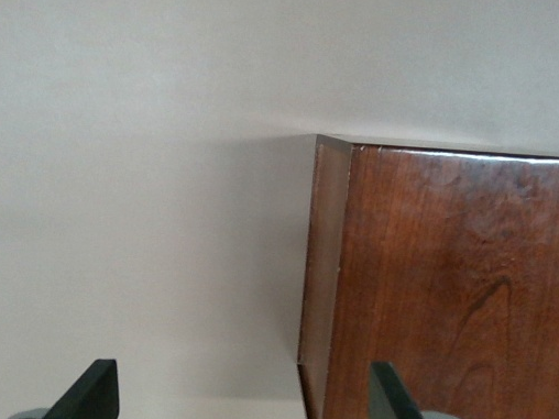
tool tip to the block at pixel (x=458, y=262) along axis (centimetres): 23
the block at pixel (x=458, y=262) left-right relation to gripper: right
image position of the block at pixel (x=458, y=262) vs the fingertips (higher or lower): higher
